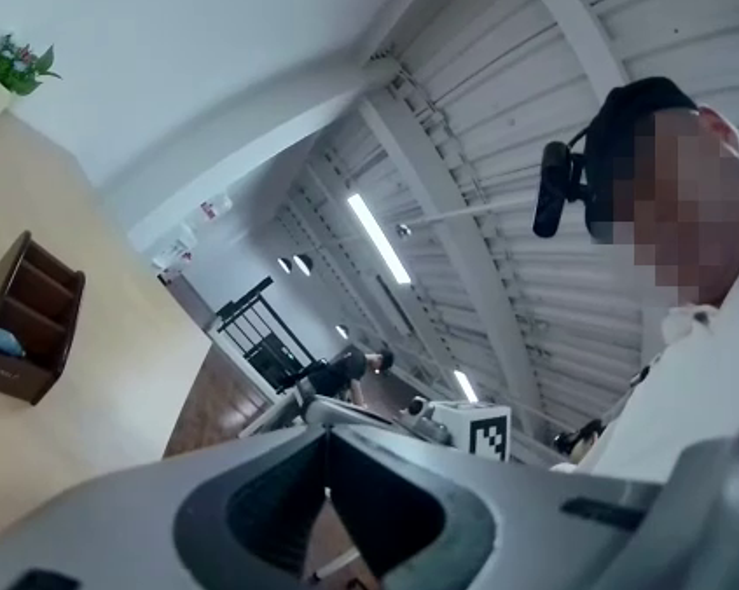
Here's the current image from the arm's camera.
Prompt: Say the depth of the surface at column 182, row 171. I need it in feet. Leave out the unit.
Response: 3.8

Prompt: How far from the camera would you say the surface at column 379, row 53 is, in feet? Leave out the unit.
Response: 5.3

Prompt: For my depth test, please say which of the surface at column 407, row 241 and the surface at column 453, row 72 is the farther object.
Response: surface at column 407, row 241

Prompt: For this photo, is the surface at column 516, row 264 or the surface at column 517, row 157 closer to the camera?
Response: surface at column 517, row 157

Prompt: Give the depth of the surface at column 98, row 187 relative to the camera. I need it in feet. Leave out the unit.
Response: 2.9

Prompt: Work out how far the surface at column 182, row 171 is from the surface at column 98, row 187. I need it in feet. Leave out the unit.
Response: 1.5

